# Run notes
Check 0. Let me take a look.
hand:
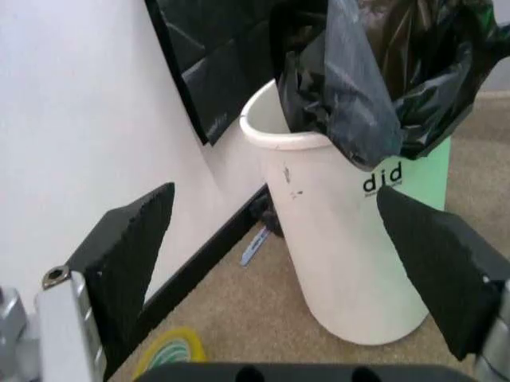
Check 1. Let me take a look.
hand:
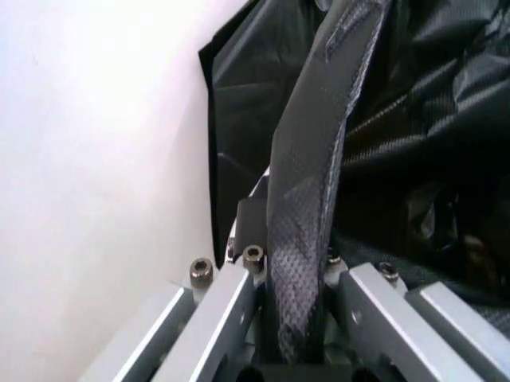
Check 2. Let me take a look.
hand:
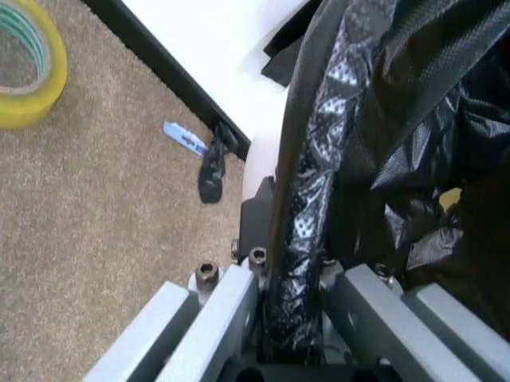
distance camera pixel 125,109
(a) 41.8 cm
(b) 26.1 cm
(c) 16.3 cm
(a) 41.8 cm
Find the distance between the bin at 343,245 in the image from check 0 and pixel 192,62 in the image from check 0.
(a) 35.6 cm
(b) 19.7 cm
(a) 35.6 cm
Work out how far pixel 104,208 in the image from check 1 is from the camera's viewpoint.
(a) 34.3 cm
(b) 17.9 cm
(a) 34.3 cm
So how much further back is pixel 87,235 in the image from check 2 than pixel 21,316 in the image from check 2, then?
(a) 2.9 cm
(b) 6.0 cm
(b) 6.0 cm
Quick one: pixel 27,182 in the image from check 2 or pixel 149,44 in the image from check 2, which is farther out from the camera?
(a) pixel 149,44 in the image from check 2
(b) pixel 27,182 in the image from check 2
(a) pixel 149,44 in the image from check 2
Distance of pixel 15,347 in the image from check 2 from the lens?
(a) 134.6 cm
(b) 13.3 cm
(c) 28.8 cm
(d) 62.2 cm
(c) 28.8 cm
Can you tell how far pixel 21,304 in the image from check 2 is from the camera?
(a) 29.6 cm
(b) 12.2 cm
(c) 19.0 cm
(a) 29.6 cm
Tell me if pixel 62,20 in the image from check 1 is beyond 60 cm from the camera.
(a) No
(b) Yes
(a) No
